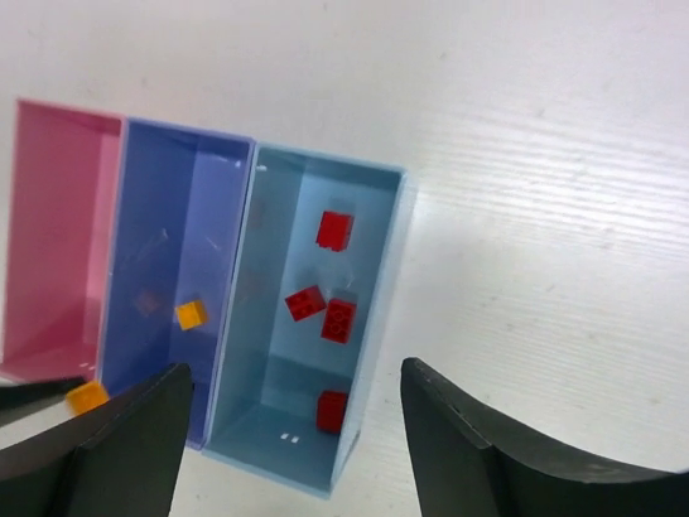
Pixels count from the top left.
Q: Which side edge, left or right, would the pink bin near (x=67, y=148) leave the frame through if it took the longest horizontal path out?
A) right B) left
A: A) right
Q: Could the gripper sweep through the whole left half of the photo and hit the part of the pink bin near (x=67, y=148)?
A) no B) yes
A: B) yes
